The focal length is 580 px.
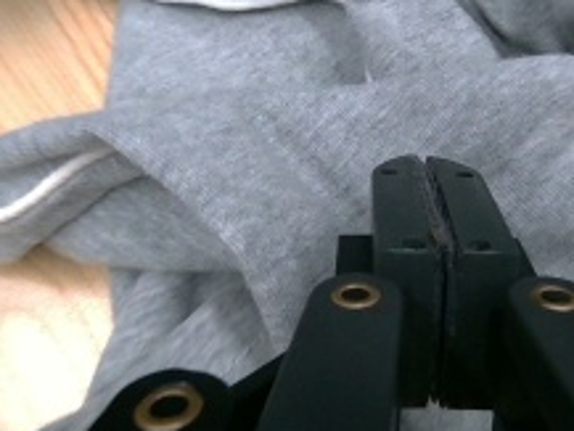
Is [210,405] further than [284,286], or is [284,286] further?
[284,286]

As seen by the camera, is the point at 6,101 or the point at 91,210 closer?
the point at 91,210

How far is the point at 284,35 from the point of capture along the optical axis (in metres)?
0.158

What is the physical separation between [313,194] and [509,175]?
0.044 m

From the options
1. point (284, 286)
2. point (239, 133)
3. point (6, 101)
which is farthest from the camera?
point (6, 101)

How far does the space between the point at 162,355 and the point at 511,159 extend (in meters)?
0.081

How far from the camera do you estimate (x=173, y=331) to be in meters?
0.114

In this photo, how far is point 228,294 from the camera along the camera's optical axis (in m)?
0.117

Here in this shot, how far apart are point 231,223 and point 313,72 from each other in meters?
0.065

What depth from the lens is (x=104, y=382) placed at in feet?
0.387

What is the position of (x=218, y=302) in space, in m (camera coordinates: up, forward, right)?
(-0.017, 0.116, -0.013)

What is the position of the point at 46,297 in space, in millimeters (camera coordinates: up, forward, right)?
(-19, 145, -55)

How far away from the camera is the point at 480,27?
0.144 metres

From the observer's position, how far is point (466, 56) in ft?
0.425

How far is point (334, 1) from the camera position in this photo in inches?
6.16

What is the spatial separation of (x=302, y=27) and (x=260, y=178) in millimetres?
66

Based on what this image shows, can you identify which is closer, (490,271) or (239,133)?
(490,271)

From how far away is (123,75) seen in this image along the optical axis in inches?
6.27

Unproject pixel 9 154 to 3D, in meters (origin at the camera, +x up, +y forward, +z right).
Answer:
(0.011, 0.113, -0.050)

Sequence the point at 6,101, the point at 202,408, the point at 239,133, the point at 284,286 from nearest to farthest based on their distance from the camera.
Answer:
1. the point at 202,408
2. the point at 284,286
3. the point at 239,133
4. the point at 6,101

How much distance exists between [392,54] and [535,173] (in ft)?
0.139

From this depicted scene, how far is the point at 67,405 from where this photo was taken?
136 millimetres

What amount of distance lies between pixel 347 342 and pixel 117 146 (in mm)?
63
